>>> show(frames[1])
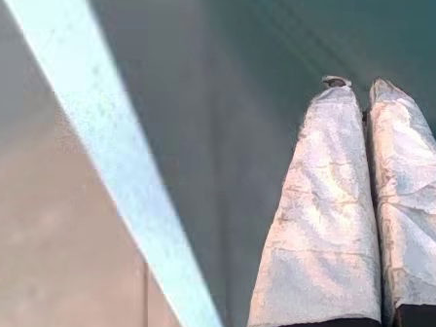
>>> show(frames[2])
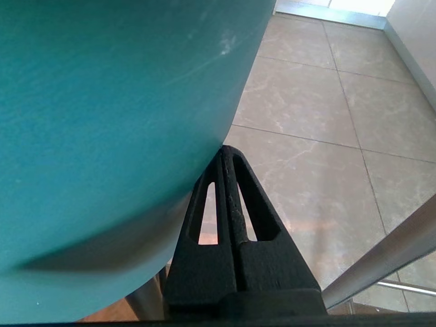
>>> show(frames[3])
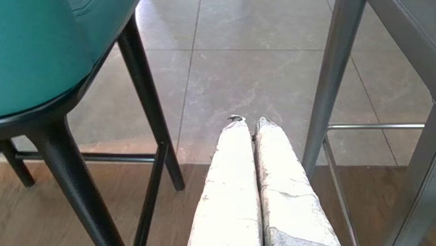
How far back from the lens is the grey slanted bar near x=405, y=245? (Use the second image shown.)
438 millimeters.
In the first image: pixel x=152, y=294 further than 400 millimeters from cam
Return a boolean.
True
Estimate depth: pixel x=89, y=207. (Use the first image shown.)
907 millimeters.
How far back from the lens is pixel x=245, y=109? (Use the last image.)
1191 millimeters.
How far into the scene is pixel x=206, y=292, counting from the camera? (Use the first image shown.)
641 millimeters.
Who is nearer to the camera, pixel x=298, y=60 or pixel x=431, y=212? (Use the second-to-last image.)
Pixel x=431, y=212.
